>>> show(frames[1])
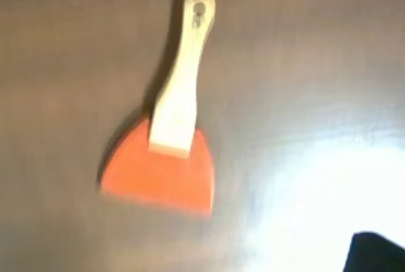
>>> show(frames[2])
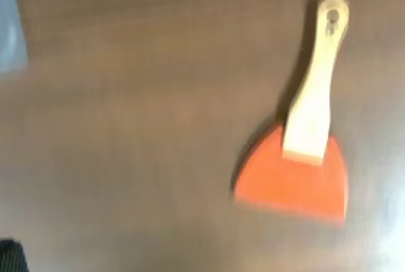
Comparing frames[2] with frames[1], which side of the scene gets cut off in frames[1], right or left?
left

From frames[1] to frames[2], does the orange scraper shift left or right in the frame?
right

